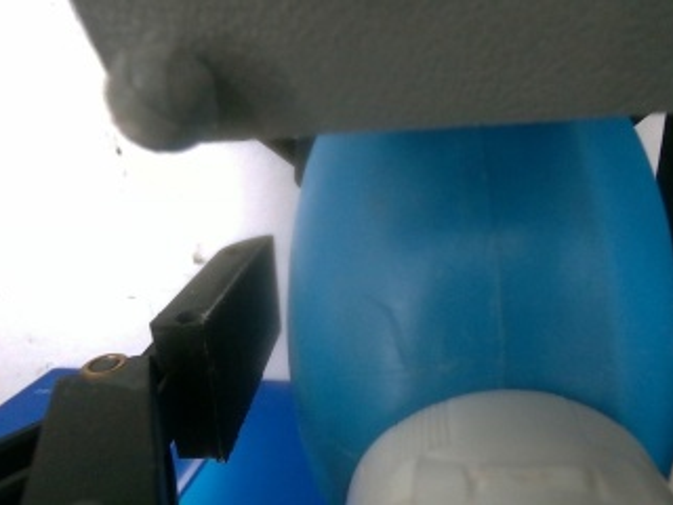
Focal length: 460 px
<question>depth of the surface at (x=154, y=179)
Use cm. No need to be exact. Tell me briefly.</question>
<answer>The surface at (x=154, y=179) is at a depth of 28 cm.</answer>
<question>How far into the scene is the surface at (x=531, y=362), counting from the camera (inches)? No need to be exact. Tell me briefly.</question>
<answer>The surface at (x=531, y=362) has a depth from the camera of 2 in.</answer>
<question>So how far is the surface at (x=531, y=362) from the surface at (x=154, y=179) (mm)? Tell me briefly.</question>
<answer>A string stretched from the surface at (x=531, y=362) to the surface at (x=154, y=179) would measure 260 mm.</answer>
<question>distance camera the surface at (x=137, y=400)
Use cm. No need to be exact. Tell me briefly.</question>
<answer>The camera sees the surface at (x=137, y=400) at a depth of 6 cm.</answer>
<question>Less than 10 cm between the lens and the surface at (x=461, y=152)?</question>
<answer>yes</answer>
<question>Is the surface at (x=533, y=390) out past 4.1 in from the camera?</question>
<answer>no</answer>
